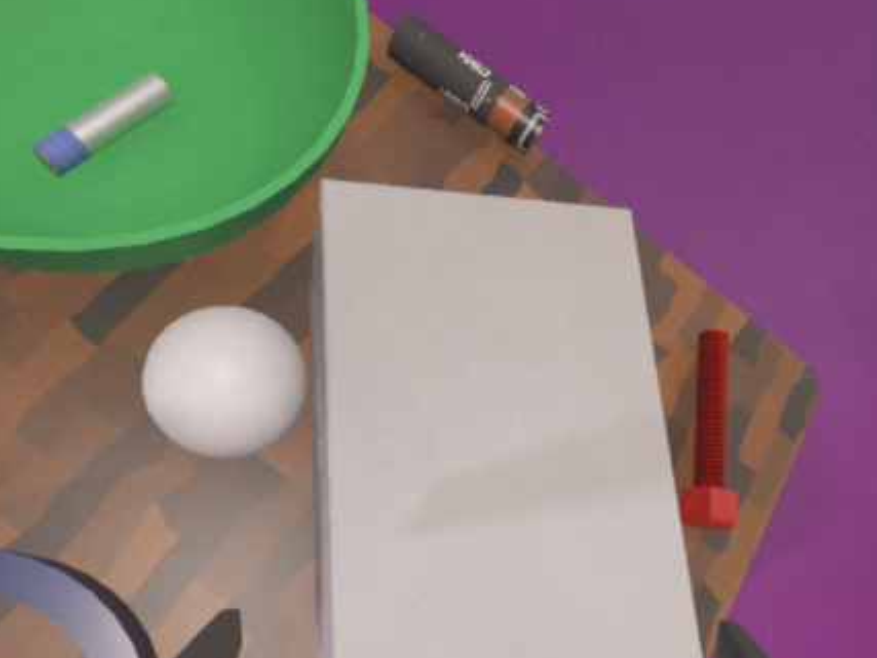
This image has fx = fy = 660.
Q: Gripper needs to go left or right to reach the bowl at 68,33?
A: left
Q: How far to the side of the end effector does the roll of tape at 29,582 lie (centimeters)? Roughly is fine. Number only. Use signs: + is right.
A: -11
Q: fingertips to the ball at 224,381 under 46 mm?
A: no
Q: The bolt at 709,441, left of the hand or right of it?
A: right
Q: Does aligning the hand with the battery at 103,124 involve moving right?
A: no
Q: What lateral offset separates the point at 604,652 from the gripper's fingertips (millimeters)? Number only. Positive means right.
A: +27
